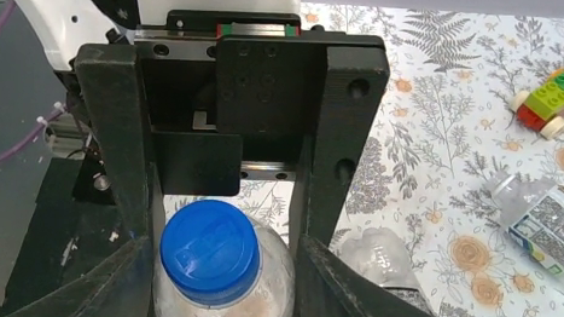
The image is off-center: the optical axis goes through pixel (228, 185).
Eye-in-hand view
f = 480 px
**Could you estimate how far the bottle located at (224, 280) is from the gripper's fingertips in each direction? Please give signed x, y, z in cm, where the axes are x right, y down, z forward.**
(0.0, 0.8, -1.4)

